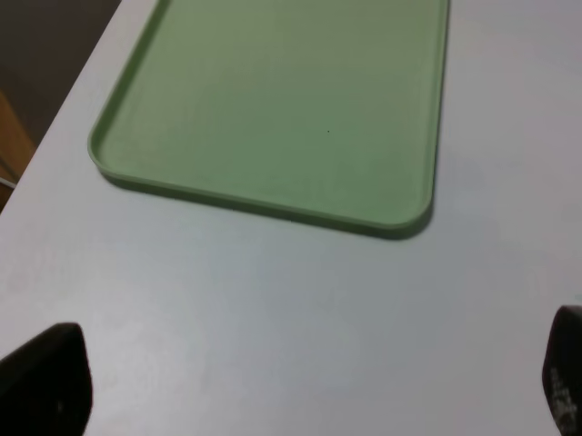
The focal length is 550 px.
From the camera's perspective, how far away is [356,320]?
1.215 feet

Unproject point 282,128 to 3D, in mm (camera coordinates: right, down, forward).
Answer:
(-7, -71, 453)

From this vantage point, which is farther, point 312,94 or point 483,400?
point 312,94

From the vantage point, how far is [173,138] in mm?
444

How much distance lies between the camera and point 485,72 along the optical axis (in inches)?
19.51

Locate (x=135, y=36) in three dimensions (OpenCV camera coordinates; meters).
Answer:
(-0.141, -0.163, 0.509)

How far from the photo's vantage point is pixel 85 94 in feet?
1.539

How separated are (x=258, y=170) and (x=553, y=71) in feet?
0.935

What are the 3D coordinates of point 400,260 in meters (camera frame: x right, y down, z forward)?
(0.078, 0.032, 0.395)

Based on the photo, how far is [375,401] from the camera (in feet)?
1.125

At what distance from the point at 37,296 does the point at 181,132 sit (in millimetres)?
164

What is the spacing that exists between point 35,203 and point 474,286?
0.321m

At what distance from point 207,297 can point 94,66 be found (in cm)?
24.5

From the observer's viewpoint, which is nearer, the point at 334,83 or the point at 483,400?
the point at 483,400

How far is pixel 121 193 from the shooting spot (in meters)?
0.417

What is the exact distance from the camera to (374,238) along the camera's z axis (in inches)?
15.90

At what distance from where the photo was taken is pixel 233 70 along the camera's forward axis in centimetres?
48.6

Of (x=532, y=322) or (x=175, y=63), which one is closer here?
(x=532, y=322)

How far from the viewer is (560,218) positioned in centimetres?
41.7

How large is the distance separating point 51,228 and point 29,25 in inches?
31.71

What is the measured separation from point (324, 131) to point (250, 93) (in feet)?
0.242
